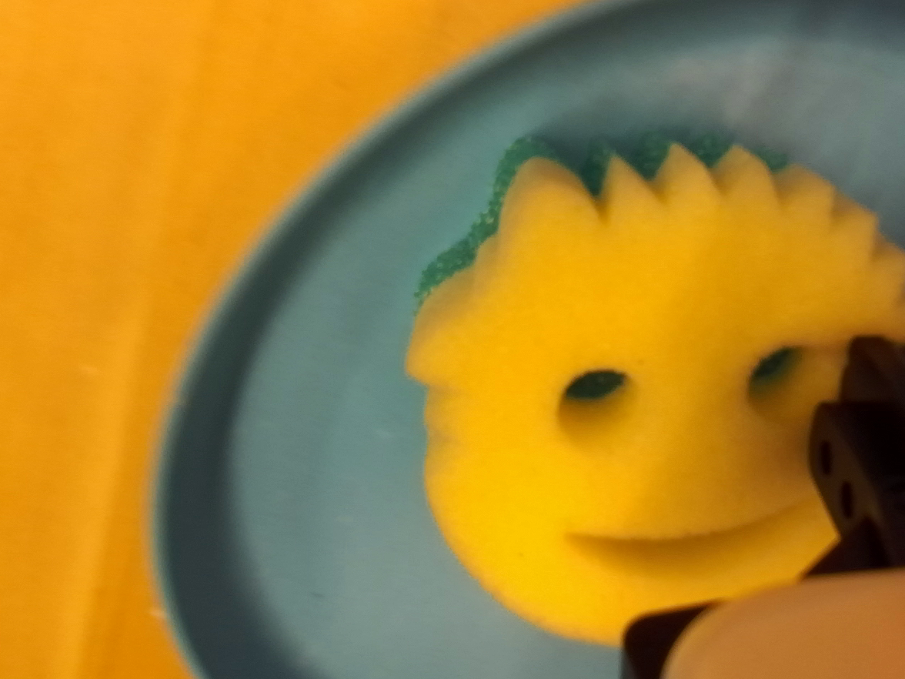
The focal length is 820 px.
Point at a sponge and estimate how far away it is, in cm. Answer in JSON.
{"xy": [673, 448], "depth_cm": 15.6}
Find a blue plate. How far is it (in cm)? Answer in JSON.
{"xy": [295, 524], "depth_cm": 19.4}
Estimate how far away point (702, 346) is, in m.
0.146
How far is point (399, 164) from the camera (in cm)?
15.2
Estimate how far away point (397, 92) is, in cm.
15.1
